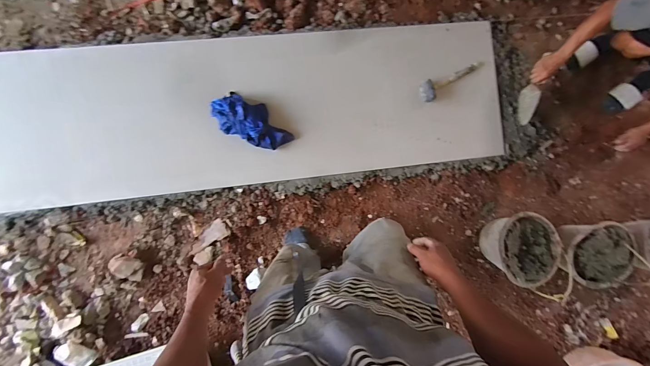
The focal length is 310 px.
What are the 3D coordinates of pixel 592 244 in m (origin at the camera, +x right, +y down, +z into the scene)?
(1.018, 0.236, 1.179)

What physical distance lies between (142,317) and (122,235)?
1.069 ft

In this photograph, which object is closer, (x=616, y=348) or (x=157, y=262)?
(x=157, y=262)

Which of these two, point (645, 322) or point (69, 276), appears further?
point (645, 322)

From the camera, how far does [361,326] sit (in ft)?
1.225

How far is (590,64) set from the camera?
1.322m

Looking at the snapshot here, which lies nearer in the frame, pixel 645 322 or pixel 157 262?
pixel 157 262

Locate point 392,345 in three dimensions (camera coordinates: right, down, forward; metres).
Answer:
(0.075, 0.181, 0.347)

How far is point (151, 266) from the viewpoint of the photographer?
47.76 inches

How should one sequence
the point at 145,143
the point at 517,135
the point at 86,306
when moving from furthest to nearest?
the point at 145,143, the point at 517,135, the point at 86,306

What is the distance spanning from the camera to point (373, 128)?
51.55 inches

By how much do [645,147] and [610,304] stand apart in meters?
0.721

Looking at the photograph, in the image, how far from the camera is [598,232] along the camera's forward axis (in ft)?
3.844

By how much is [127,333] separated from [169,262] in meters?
0.293

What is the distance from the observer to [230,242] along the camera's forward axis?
125.4 cm

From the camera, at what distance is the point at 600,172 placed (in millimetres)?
1390

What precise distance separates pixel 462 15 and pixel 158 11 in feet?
4.034

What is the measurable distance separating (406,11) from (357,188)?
78.0cm

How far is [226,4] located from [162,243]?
3.203 feet

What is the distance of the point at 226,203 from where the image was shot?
1.245m

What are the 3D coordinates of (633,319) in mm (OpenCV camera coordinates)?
(1380, 611, 1383)

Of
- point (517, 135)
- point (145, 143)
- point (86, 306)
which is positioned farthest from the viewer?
point (145, 143)

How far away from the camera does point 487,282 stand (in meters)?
1.318
